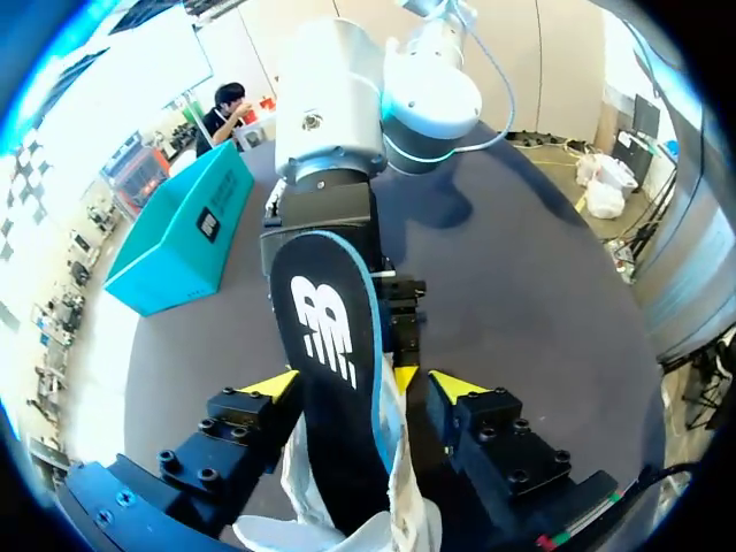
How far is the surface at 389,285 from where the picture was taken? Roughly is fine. 18 cm
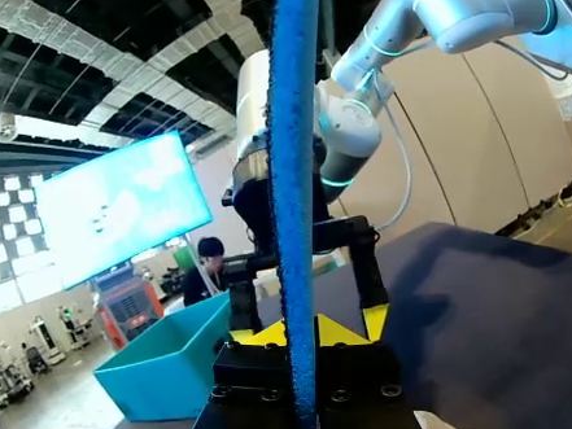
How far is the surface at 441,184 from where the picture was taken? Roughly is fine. 195 cm
